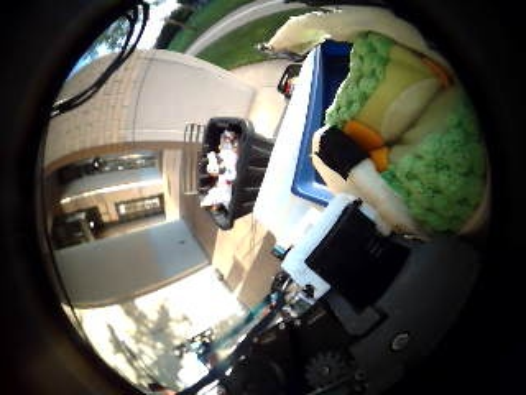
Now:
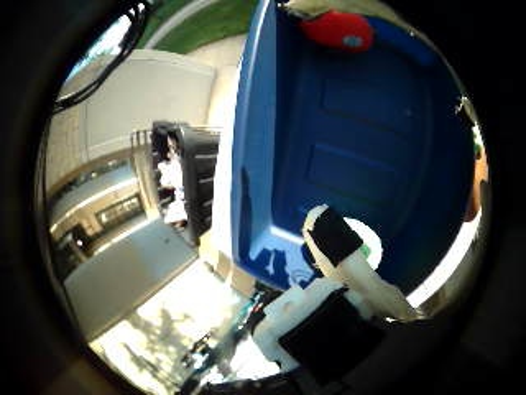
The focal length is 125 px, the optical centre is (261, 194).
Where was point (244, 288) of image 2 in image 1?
[251, 300]
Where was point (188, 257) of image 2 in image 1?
[200, 261]
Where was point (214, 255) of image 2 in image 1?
[228, 262]
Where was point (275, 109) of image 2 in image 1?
[322, 108]
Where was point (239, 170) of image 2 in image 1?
[309, 126]
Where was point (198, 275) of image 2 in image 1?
[205, 281]
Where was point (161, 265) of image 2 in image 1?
[172, 264]
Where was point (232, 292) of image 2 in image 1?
[238, 304]
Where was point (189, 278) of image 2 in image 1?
[197, 282]
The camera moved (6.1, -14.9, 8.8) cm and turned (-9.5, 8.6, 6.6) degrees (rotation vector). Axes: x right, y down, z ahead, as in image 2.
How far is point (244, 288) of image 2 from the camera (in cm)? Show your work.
In image 1: (251, 300)
Lens distortion: too large to triangulate
Depth by eye ≈ 232.2 cm
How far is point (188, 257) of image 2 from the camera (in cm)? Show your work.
In image 1: (200, 261)
Lens distortion: too large to triangulate
Depth by eye ≈ 279.1 cm
